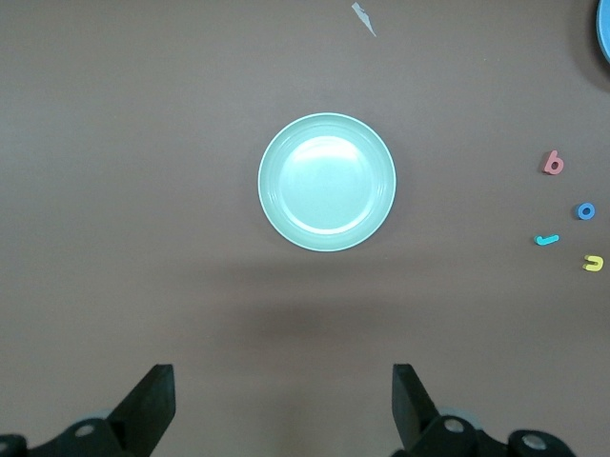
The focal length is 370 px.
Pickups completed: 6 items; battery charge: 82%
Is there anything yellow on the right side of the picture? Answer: Yes, there is a small yellow piece near the right edge.
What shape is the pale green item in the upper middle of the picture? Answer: Round
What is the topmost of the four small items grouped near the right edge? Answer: A pink letter b
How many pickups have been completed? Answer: 6 items have been picked up.
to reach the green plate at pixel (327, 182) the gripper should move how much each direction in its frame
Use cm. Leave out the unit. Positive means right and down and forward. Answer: [+3.8, -10.3, +39.6]
